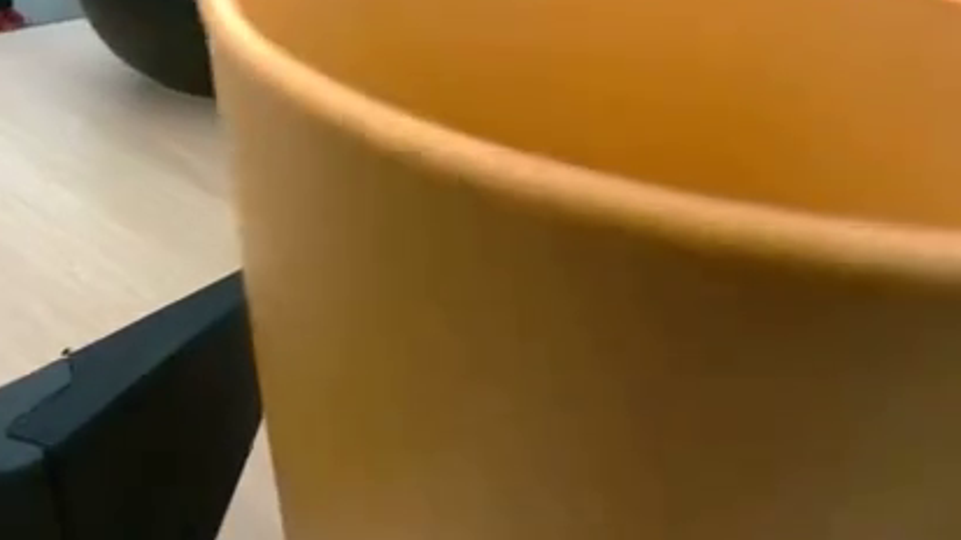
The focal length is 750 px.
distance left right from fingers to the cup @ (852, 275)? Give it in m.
That's 0.007 metres right.
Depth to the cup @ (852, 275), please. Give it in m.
The cup @ (852, 275) sits about 0.036 metres away.
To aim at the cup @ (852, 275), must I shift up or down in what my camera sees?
Shift up.
